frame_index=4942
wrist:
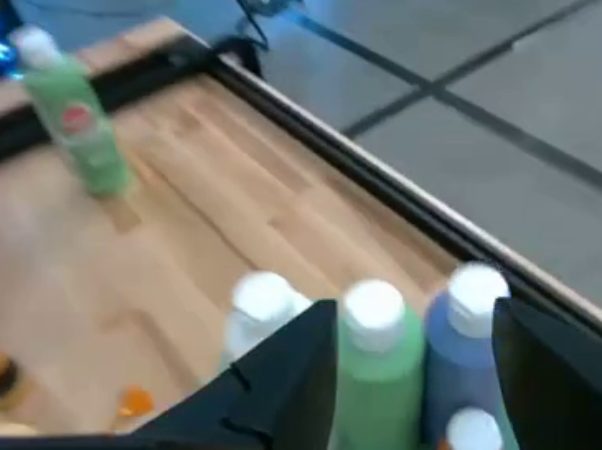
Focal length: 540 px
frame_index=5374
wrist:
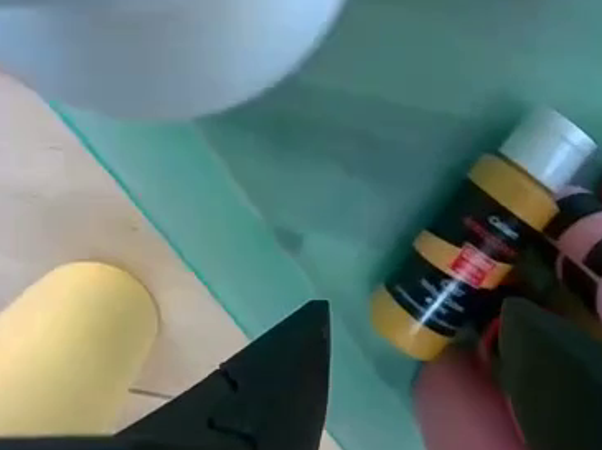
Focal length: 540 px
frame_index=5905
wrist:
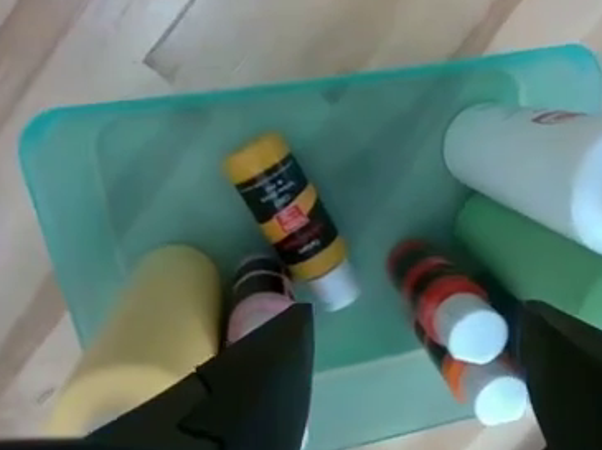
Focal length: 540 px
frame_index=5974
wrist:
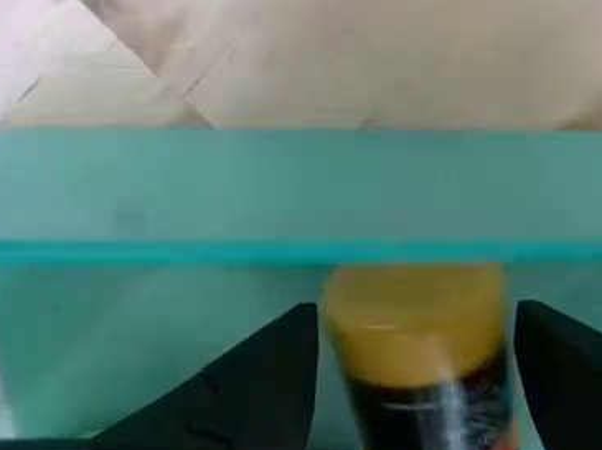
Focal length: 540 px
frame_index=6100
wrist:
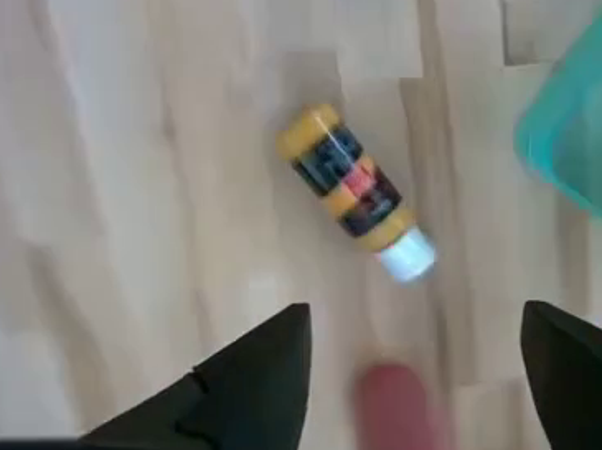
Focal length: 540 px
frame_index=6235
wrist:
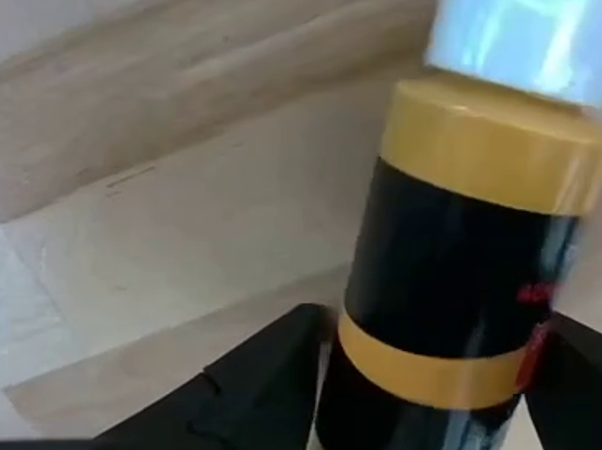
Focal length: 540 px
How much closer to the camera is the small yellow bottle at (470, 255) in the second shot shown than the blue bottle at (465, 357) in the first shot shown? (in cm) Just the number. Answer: 7.3
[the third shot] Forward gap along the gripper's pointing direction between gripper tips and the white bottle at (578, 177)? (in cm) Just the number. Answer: 7.9
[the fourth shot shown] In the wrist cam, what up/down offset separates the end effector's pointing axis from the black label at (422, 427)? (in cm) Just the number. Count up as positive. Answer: -0.4
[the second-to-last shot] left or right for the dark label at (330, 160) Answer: left
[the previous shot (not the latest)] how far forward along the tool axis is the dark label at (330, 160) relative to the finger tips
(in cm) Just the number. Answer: 15.5
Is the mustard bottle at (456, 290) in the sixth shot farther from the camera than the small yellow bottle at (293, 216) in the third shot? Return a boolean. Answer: false
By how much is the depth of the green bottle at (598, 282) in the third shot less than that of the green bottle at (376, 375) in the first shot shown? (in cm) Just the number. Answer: 5.7
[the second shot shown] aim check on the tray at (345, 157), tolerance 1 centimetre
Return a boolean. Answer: false
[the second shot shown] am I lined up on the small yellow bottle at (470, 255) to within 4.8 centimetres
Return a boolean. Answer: true
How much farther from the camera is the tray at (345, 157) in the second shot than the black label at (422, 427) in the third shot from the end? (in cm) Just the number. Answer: 11.7
